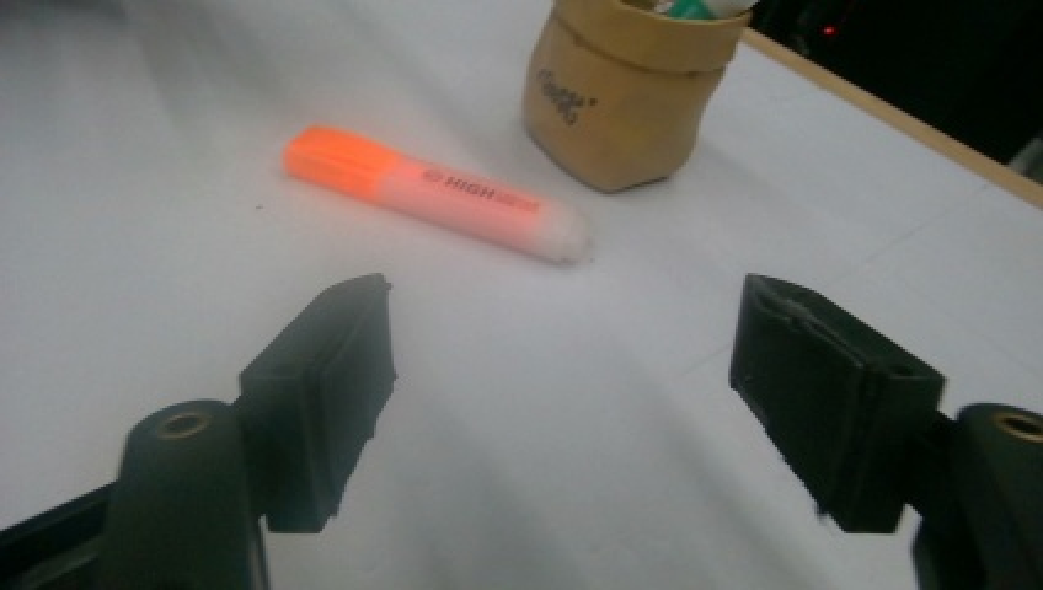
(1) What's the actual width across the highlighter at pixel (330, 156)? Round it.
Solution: Approx. 2 cm.
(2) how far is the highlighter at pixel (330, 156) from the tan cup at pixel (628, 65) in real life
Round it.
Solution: Approx. 12 cm.
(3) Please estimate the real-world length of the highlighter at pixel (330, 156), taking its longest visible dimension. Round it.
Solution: Approx. 12 cm.
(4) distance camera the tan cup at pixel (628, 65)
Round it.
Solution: Approx. 20 cm.
